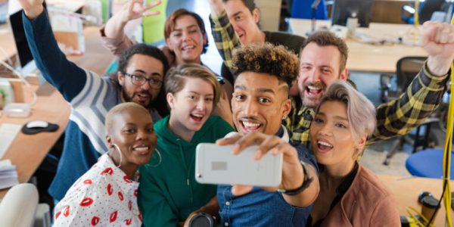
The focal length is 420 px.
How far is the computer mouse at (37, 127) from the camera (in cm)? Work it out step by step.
Endpoints: (20, 130), (59, 125)
Actual size ≈ 26.7 cm
Size in pixels = √((59 − 20)² + (130 − 125)²) = 39 px
Depth = focal length × actual size ÷ size in pixels = 420 × 26.7 ÷ 39 = 287.5 cm
